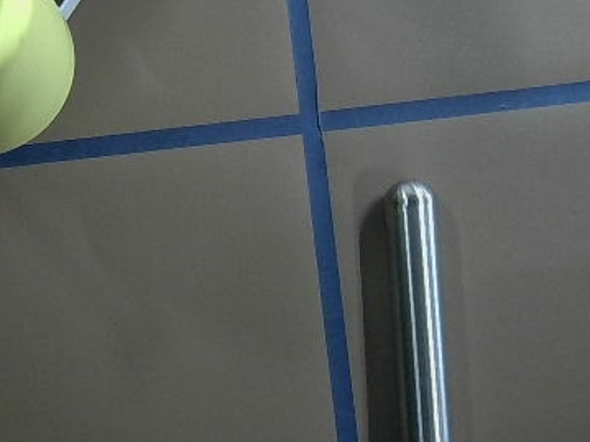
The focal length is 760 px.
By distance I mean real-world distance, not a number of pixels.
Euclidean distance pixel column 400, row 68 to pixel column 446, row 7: 1.4 inches
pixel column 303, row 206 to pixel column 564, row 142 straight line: 5.1 inches
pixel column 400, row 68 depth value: 14.3 inches
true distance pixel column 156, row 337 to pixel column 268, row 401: 2.4 inches
